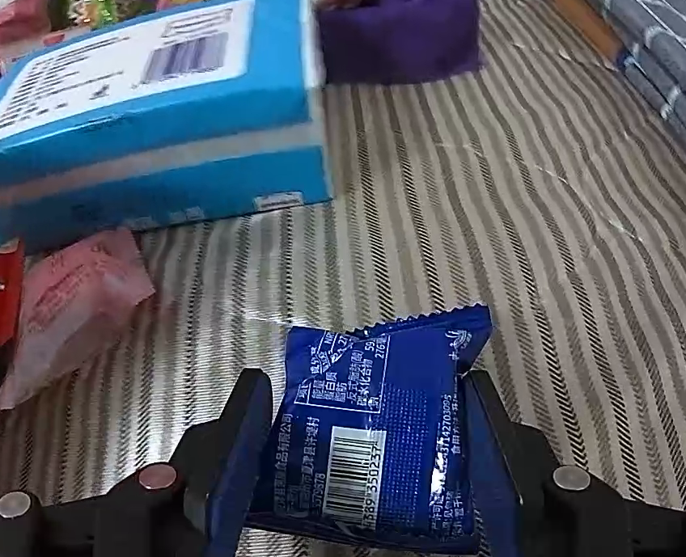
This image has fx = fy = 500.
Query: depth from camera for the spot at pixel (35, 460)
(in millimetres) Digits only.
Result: 139
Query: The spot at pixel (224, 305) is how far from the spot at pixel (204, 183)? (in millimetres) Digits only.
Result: 45
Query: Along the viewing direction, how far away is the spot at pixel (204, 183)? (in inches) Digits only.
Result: 6.9
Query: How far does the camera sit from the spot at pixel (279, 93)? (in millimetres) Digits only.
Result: 147
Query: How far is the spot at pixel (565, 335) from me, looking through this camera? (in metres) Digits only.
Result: 0.145
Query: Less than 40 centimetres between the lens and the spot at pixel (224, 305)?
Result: Yes
